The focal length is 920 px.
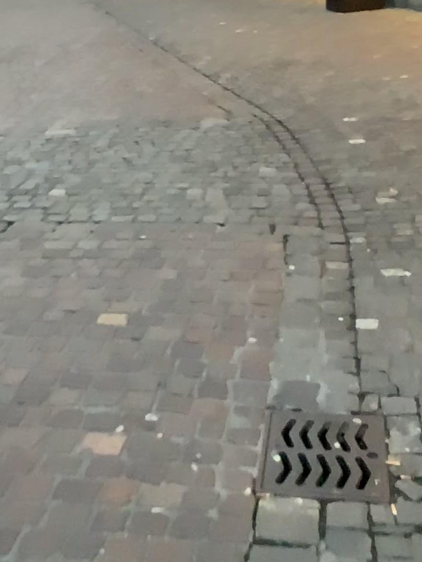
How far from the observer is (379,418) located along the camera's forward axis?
8.38 feet

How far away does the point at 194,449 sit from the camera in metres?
2.40

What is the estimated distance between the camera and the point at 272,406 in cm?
263

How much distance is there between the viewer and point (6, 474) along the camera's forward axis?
7.45 feet

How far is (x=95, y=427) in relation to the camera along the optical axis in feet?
8.17

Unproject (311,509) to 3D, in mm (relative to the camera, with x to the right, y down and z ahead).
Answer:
(234, 535, 2171)

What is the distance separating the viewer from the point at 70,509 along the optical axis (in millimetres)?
2141

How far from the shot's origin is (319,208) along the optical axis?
14.1 ft

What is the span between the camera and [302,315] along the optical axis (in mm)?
3204

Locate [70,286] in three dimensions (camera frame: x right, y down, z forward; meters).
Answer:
(-0.53, 0.02, 3.41)

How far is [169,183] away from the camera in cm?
472
